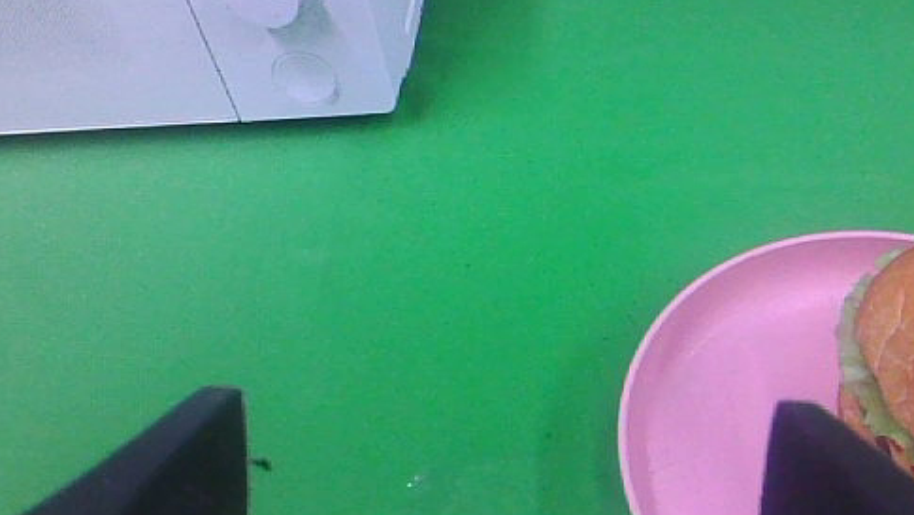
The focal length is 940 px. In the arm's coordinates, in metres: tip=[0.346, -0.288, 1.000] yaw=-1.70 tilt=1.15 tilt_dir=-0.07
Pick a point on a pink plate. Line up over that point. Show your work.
Pink plate: pixel (720, 421)
Spot straight below the gripper: below the image
Error right in the image ≈ 0.063 m
Error up in the image ≈ 0.148 m
Image right, in the arm's axes = (cos(yaw), sin(yaw)) = (cos(-1.70), sin(-1.70)) = (-0.129, -0.992)
Image up, in the arm's axes = (-sin(yaw), cos(yaw)) = (0.992, -0.129)
Move = error right × image right + error up × image up = 0.063 × (-0.129, -0.992) + 0.148 × (0.992, -0.129) = (0.139, -0.082) m
Target = tip + move = (0.346, -0.288) + (0.139, -0.082) = (0.485, -0.370) m
Length of the move = √(0.139² + (-0.082)²) = 0.161 m
Lined up already (within 0.02 m)? 0.161 ≥ 0.02, so no
